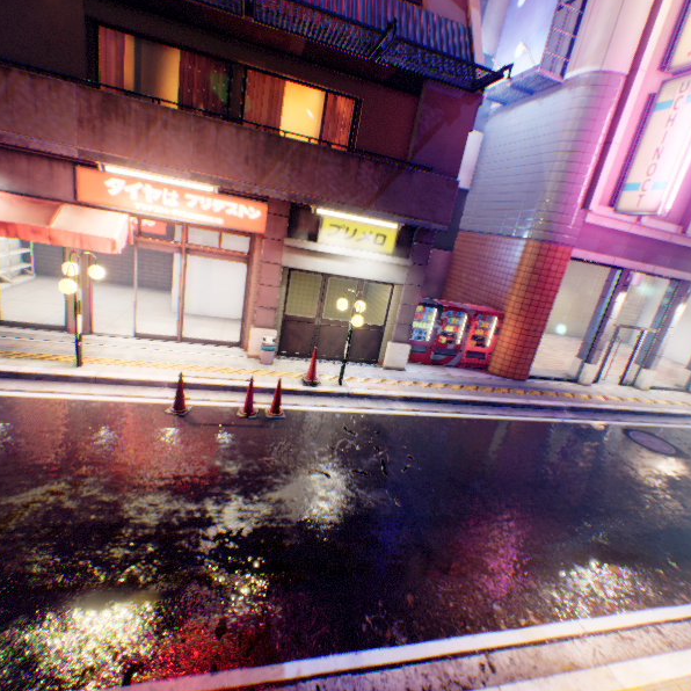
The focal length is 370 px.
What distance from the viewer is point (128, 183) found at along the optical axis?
8.26 m

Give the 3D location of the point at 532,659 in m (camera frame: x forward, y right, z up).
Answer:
(4.14, 2.07, -3.46)

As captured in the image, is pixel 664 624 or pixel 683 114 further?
pixel 683 114

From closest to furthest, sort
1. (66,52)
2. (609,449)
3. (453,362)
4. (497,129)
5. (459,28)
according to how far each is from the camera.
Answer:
1. (66,52)
2. (459,28)
3. (609,449)
4. (453,362)
5. (497,129)

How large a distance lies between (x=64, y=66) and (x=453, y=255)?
13267mm

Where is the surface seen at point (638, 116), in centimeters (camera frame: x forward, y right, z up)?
(1027, 825, 646)

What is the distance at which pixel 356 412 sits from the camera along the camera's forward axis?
8.82 m

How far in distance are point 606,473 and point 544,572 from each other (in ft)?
13.7

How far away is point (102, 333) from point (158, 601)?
798 centimetres

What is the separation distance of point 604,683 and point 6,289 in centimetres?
1651

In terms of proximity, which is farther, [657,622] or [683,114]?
[683,114]

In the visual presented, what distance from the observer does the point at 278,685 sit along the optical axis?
3504 mm

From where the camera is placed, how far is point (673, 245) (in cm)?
1215

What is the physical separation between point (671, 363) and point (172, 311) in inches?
993

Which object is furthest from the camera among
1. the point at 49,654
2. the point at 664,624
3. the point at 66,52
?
the point at 66,52

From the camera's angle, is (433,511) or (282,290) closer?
(433,511)

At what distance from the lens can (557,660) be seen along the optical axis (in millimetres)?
4173

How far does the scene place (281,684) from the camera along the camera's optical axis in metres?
3.52

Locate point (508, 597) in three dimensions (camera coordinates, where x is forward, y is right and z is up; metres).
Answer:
(4.83, 2.11, -3.25)

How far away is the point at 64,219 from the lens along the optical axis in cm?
792

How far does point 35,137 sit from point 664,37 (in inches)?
597

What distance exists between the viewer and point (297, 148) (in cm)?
788

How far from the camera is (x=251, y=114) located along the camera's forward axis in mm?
8892
